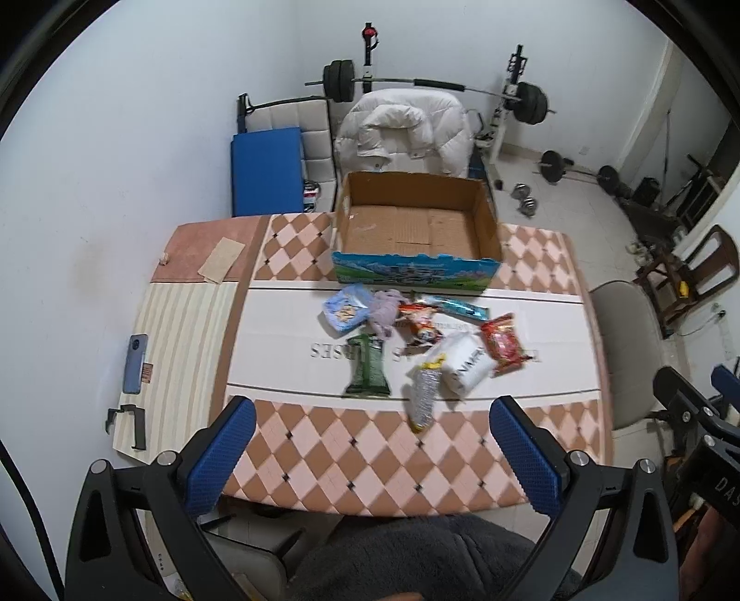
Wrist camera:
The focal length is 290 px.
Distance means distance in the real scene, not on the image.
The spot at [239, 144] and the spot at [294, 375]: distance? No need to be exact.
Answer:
98cm
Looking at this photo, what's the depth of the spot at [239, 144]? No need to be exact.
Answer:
About 92cm from the camera.
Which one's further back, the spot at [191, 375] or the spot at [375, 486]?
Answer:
the spot at [191, 375]
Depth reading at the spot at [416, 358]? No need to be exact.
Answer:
Looks like 54cm.
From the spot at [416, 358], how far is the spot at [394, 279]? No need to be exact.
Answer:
I get 16cm.
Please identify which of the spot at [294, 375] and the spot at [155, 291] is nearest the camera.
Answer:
The spot at [294, 375] is closest.
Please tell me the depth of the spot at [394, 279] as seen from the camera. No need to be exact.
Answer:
It's about 57cm away.
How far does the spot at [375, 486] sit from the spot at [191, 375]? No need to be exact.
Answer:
Somewhere around 45cm.
